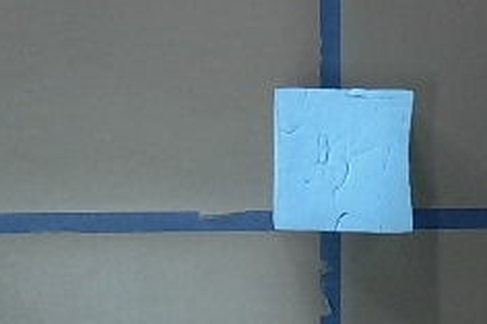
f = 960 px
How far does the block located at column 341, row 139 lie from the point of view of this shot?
Roughly 39.9 cm.
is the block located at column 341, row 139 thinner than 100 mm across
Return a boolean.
True
